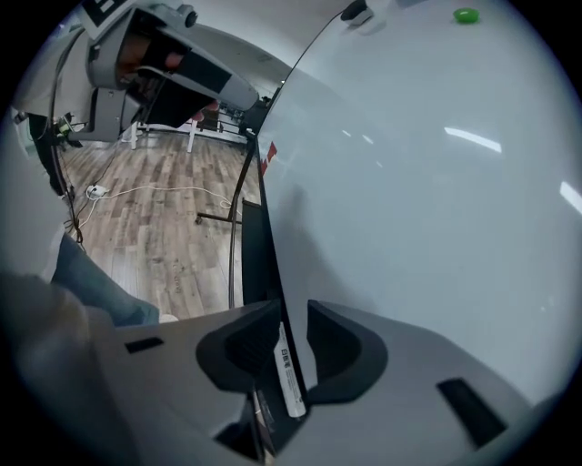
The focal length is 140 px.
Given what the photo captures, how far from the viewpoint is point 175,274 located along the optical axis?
741 millimetres

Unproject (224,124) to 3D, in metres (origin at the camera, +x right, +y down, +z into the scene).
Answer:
(-1.641, -2.581, 2.559)

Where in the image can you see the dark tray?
(254,256)

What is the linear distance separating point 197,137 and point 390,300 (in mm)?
3724

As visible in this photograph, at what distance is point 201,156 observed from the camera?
1867 mm

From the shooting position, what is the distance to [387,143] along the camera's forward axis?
0.263 ft

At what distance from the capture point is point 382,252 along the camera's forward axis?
0.08m

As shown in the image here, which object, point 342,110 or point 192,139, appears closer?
point 342,110

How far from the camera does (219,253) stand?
1.04 meters

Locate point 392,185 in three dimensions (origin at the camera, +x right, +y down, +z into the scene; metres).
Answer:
(0.065, -0.032, 0.077)

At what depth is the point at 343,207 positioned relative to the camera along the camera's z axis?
0.366ft

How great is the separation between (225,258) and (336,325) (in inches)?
44.85

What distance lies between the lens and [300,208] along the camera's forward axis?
16.9 cm

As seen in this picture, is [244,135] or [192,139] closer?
[192,139]

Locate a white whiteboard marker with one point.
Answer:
(288, 369)

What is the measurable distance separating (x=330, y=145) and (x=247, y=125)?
3.44 metres

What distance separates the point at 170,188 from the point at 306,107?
1650mm

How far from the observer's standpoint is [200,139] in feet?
7.44

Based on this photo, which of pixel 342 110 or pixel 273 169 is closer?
pixel 342 110
